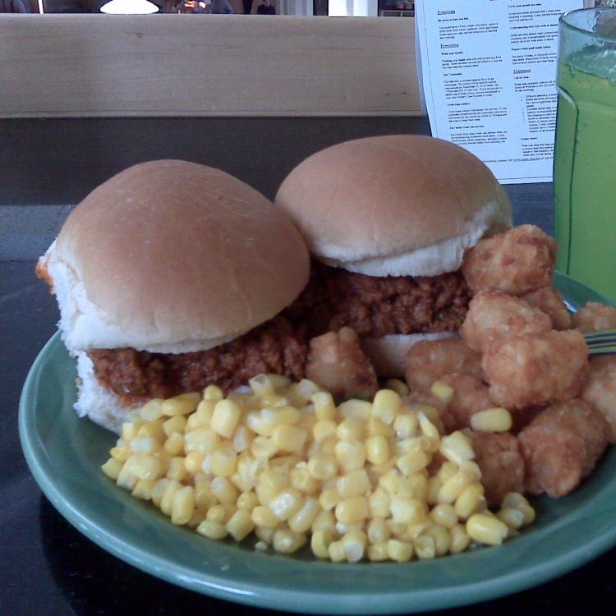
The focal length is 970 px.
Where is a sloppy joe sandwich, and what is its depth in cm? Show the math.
Position in the image: (176, 286)
Edge pixels: (62, 333), (299, 234)
Size in pixels = sqrt((299 - 62)**2 + (333 - 234)**2) = 257 px
Physical size ~ 9.3 cm
Depth = focal length * physical size / size in pixels = 970 * 9.3 / 257 = 35.1 cm
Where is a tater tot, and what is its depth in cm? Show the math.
Position in the image: (536, 369)
Edge pixels: (486, 380), (586, 356)
Size in pixels = sqrt((586 - 486)**2 + (380 - 356)**2) = 103 px
Physical size ~ 3.7 cm
Depth = focal length * physical size / size in pixels = 970 * 3.7 / 103 = 34.8 cm
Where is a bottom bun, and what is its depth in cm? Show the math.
Position in the image: (395, 350)
Edge pixels: (368, 358), (456, 332)
Size in pixels = sqrt((456 - 368)**2 + (358 - 332)**2) = 92 px
Physical size ~ 3.8 cm
Depth = focal length * physical size / size in pixels = 970 * 3.8 / 92 = 40.1 cm
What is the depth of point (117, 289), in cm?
33.5
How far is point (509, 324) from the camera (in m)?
0.364
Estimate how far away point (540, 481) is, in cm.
33.6
